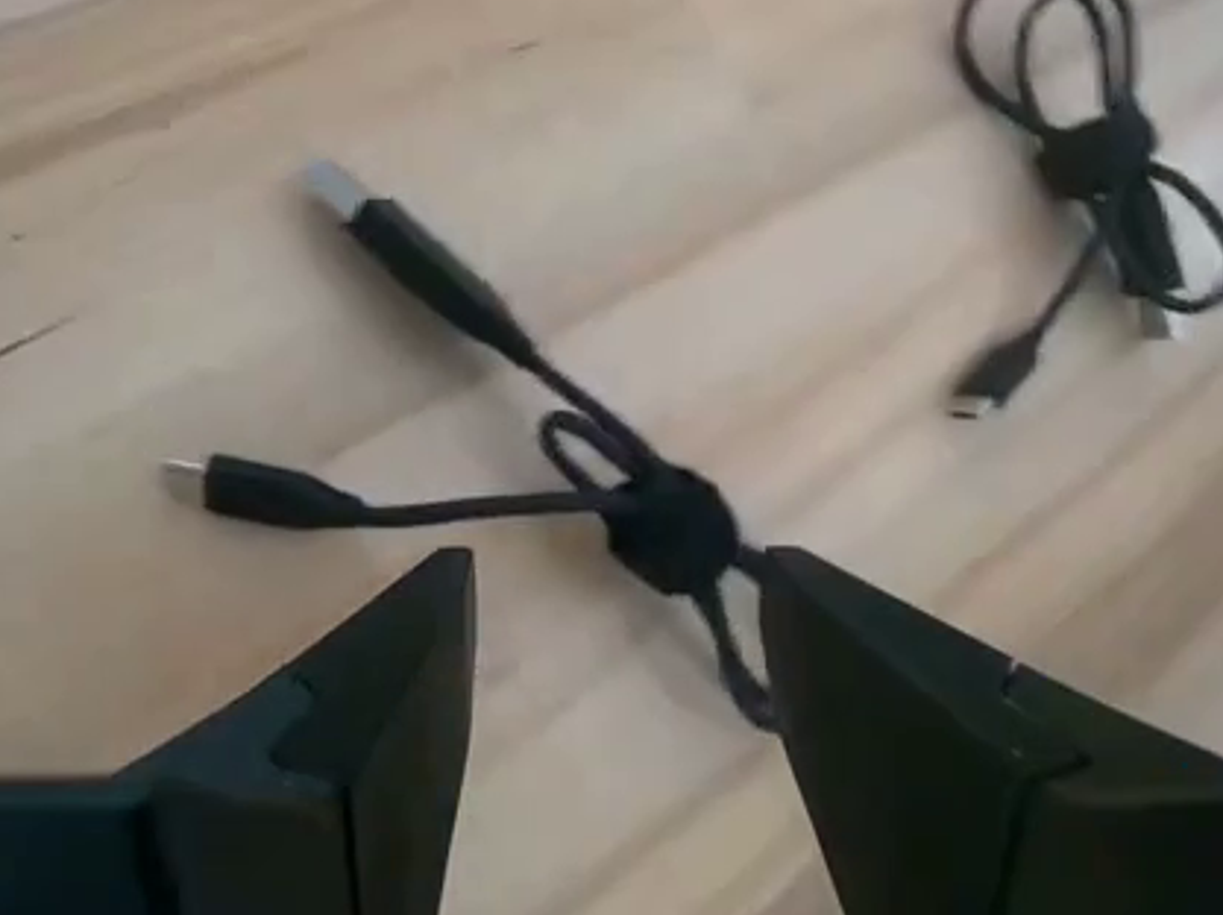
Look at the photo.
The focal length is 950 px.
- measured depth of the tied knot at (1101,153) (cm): 23.2
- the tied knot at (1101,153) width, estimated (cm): 1.8
